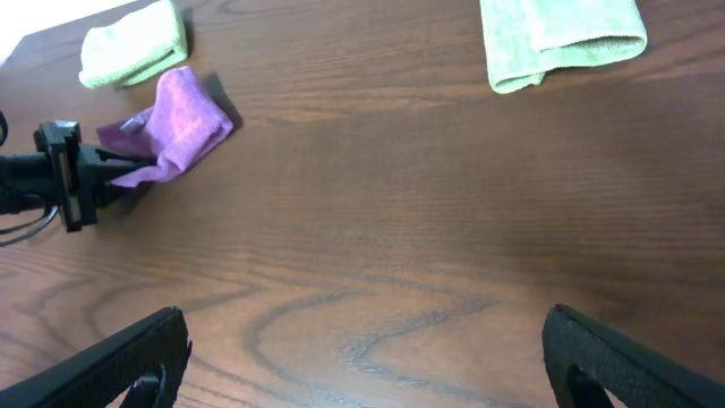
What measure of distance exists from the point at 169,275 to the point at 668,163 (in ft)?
1.451

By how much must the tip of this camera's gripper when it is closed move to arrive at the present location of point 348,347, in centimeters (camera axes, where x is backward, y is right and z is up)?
(-18.6, -0.8, -7.6)

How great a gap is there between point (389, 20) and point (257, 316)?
1.139ft

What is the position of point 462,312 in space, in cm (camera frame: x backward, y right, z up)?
(-26.3, 7.4, -7.9)

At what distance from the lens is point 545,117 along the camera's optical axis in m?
0.304

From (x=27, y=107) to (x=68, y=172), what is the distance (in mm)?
472

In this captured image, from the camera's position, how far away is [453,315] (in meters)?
0.264

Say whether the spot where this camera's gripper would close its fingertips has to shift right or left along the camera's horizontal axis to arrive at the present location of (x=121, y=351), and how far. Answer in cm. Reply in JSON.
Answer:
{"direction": "left", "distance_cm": 4.8}

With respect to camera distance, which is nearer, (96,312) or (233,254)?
(233,254)

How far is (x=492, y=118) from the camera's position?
1.051 ft

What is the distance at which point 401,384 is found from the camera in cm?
25.6

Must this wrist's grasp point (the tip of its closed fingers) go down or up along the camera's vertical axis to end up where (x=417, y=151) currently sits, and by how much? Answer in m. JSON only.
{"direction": "up", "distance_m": 0.081}

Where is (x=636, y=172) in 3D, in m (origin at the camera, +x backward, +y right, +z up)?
(-0.261, 0.199, 0.021)

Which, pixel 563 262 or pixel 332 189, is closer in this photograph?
pixel 563 262

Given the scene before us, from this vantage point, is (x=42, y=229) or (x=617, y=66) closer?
(x=617, y=66)

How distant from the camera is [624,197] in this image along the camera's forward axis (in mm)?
257

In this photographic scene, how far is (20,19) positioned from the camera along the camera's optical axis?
802 mm

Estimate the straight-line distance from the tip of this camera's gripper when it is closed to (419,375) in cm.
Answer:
18.6

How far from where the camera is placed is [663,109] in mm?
273

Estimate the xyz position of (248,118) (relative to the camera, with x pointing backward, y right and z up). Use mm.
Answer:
(-435, -131, 100)

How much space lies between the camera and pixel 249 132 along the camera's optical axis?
1.394 feet

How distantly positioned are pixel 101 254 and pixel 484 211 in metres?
0.428

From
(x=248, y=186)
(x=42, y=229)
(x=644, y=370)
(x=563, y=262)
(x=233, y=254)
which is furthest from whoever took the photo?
(x=42, y=229)

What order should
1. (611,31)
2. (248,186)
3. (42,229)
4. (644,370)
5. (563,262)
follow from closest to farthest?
1. (644,370)
2. (563,262)
3. (611,31)
4. (248,186)
5. (42,229)

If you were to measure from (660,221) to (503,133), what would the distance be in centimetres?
12.6

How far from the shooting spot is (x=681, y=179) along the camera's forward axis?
0.817ft

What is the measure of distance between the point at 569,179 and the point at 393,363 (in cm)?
18.9
